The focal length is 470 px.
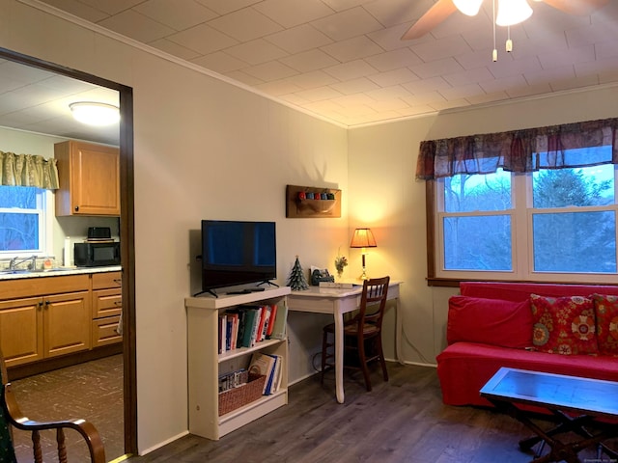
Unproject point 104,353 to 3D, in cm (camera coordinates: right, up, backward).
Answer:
(-220, -131, -509)

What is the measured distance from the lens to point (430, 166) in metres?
4.47

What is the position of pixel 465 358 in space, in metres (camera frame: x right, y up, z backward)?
(1.14, -0.92, -3.43)

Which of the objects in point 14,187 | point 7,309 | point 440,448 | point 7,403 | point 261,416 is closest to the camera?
point 7,403

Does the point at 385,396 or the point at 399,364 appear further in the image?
the point at 399,364

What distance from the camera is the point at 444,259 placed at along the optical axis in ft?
14.7

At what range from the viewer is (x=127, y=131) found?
2.75m

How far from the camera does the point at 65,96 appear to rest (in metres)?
3.63

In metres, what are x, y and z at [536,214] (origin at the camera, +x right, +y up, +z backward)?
(1.95, 0.14, -4.05)

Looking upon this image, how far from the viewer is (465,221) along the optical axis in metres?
4.40

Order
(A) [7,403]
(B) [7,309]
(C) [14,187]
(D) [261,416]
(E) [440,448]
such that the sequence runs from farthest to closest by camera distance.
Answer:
(C) [14,187] > (B) [7,309] > (D) [261,416] > (E) [440,448] > (A) [7,403]

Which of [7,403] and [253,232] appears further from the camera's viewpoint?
[253,232]

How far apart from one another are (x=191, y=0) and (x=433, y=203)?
2.94 meters

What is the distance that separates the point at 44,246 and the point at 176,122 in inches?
118

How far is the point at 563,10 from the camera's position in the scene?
1.95 meters

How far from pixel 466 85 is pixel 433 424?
253cm

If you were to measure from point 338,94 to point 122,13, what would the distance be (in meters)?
1.88

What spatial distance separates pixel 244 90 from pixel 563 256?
9.63 feet

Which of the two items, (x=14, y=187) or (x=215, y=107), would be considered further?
(x=14, y=187)

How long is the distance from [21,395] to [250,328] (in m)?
2.11

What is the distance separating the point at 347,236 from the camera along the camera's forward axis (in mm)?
5020

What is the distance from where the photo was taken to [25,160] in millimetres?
4801

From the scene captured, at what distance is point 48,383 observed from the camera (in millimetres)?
4195
